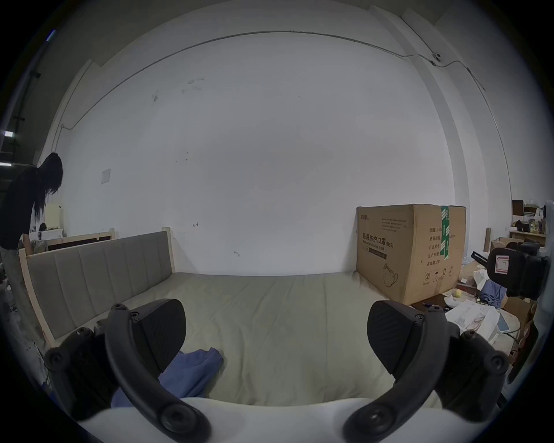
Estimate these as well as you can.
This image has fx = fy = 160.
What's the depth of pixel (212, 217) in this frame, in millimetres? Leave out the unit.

1180

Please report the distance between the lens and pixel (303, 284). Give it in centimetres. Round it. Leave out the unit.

99

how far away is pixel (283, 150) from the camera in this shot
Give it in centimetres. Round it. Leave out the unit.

114

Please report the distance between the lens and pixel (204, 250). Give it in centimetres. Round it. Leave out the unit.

119

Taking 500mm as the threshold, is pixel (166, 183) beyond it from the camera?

Yes

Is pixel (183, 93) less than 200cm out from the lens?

Yes

